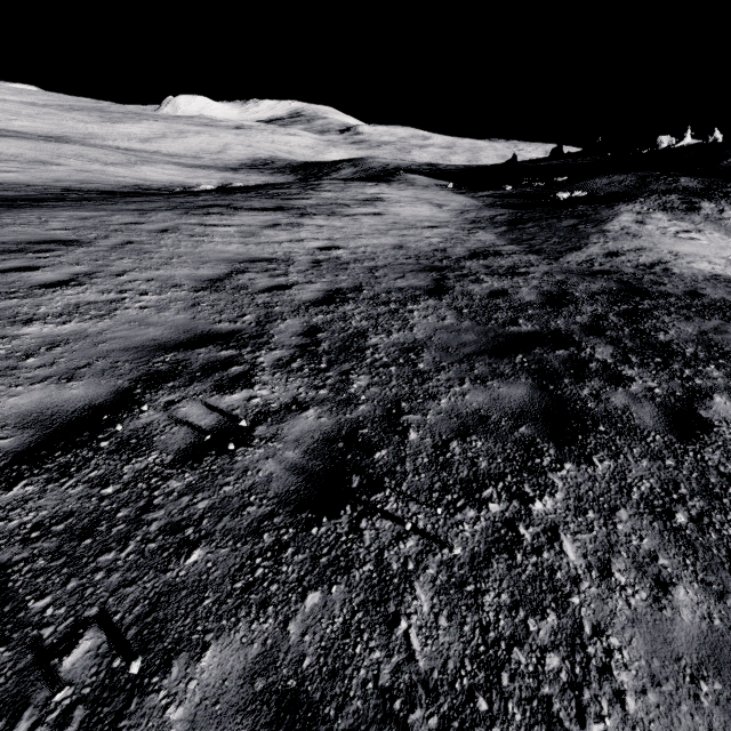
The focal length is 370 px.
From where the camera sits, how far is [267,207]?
1376cm

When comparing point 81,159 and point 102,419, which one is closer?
point 102,419

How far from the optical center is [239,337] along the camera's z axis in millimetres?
4633

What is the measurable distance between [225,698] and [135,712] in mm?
350

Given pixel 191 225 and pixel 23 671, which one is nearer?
pixel 23 671

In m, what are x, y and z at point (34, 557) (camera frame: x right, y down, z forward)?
(-1.86, 1.08, 2.05)

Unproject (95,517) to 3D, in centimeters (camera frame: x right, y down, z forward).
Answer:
(-169, 96, 229)

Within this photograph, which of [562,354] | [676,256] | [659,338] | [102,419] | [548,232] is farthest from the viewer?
[548,232]

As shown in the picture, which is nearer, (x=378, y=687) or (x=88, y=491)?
(x=378, y=687)

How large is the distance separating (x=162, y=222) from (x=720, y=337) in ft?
39.8

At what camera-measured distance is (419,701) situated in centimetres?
152

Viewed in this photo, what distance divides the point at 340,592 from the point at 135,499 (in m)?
1.52

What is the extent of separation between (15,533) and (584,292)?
8487 mm

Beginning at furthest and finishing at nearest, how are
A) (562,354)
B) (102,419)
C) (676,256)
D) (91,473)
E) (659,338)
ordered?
(676,256)
(659,338)
(562,354)
(102,419)
(91,473)

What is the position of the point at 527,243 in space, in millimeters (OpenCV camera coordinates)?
(5279, -3973, 11938)

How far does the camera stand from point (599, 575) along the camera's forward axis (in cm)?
203

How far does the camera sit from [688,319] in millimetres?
5945

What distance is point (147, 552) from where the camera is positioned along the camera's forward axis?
2094 millimetres

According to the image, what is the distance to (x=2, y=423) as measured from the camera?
2938mm

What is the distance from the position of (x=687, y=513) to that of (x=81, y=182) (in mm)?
51530

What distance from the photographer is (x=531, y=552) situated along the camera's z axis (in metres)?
2.14

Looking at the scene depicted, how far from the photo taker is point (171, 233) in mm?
9086

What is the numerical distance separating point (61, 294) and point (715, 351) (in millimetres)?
9084
